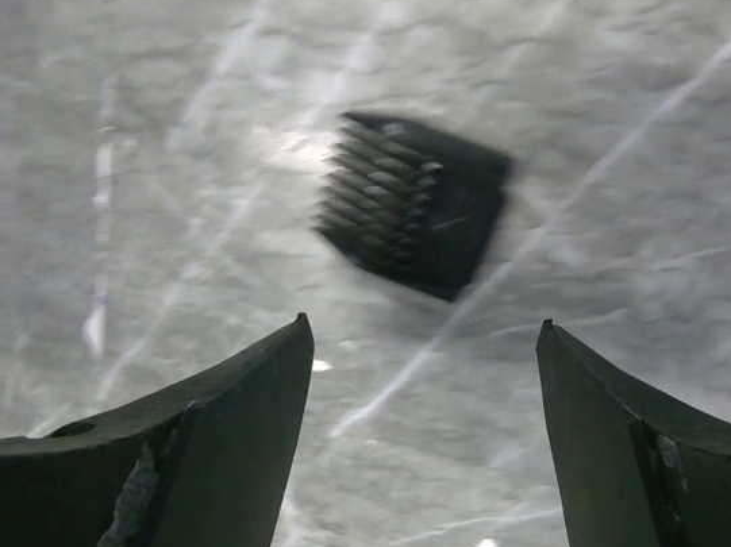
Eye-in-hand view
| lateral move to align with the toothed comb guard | 0.4 cm left. |
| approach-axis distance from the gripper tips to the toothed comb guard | 3.5 cm. |
